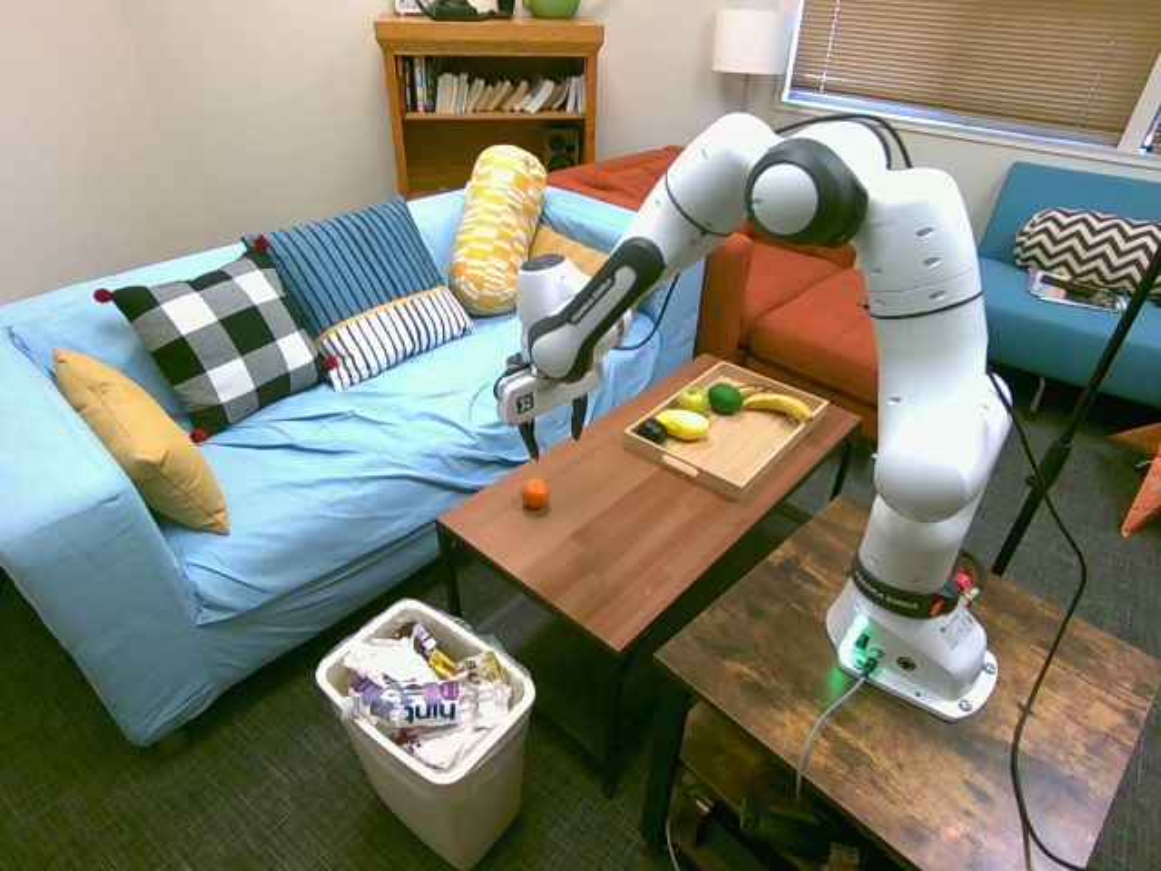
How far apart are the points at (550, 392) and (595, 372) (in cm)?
9.3
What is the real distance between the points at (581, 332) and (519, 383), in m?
0.210
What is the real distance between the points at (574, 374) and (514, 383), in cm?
16.7
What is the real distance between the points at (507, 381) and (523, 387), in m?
0.027
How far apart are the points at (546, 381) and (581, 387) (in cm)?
8.2
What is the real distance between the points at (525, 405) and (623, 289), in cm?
32.4
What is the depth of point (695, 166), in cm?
81.4
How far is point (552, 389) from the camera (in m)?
1.175
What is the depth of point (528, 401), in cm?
115.6
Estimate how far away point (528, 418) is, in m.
1.174
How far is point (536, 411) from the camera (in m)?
1.175
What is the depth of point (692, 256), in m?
0.883
